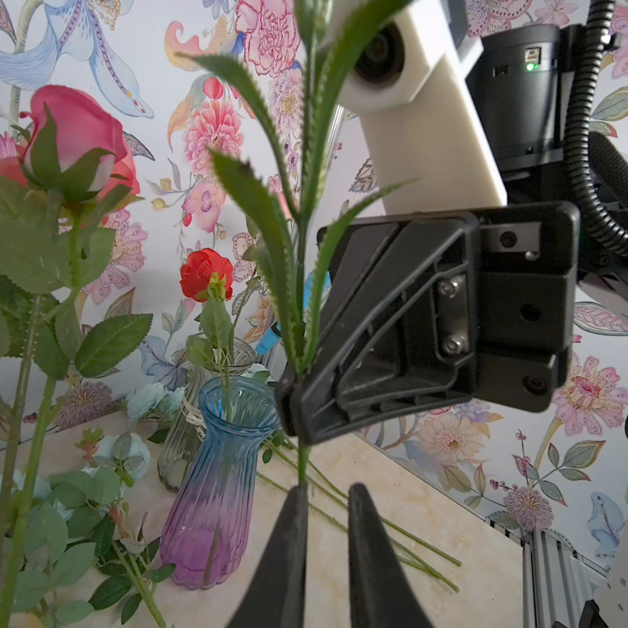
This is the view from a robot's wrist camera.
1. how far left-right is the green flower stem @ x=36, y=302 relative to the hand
Looks like 15 centimeters to the left.
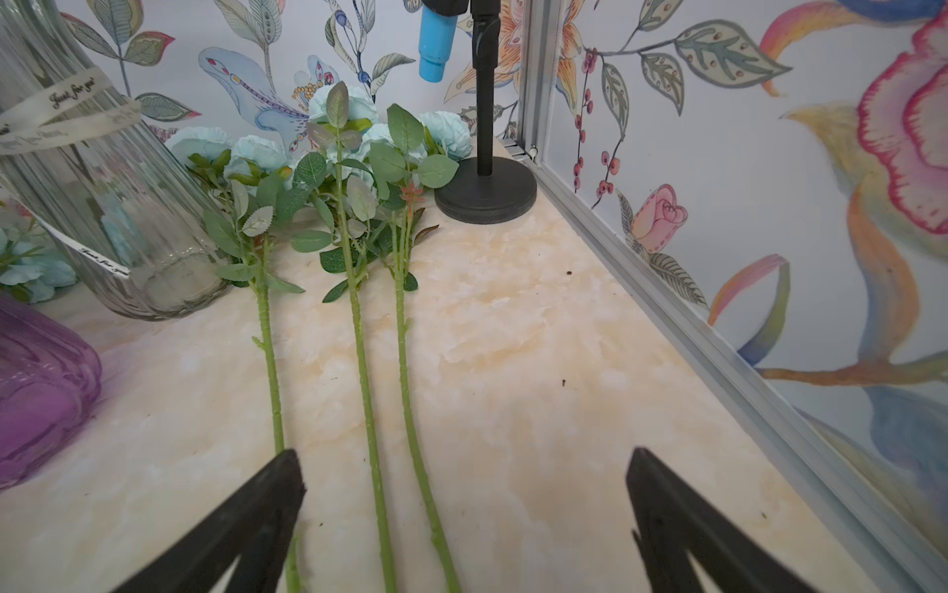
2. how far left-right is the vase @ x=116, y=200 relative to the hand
Looks like 22 centimeters to the left.
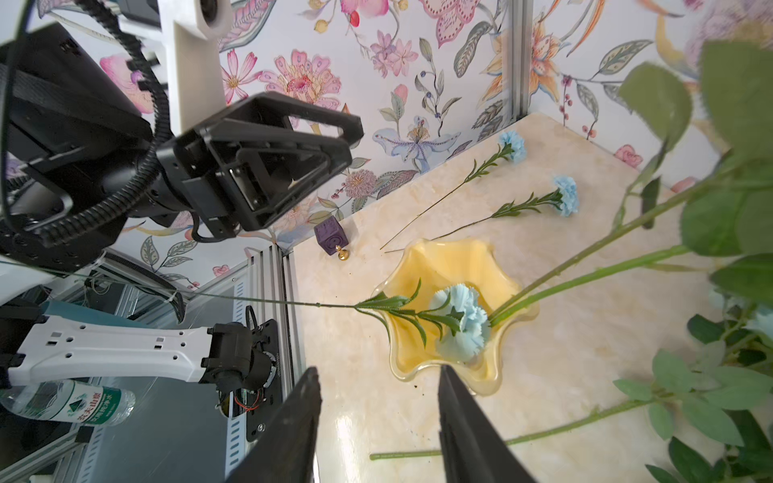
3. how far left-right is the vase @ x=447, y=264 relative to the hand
Looks like 8 centimeters to the right.
